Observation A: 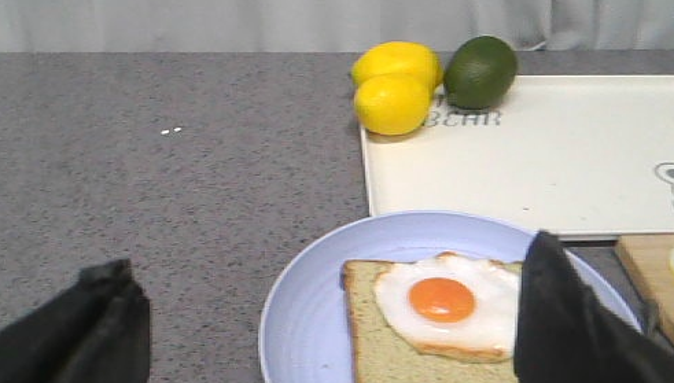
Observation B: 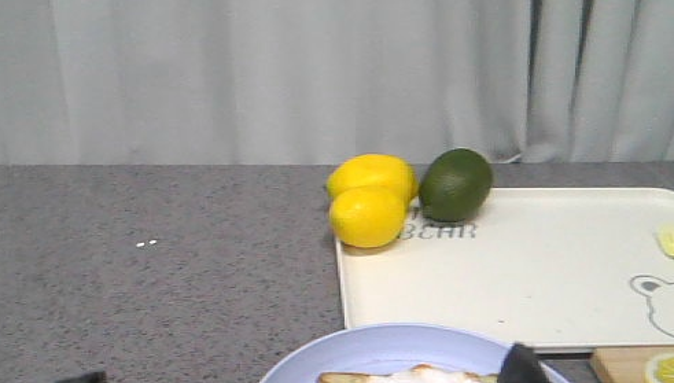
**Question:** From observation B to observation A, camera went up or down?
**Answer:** Down.

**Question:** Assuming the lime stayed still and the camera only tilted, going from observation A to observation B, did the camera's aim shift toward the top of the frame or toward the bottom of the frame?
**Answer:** Toward the top of the frame.

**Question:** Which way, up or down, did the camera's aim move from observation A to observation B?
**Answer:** Up.

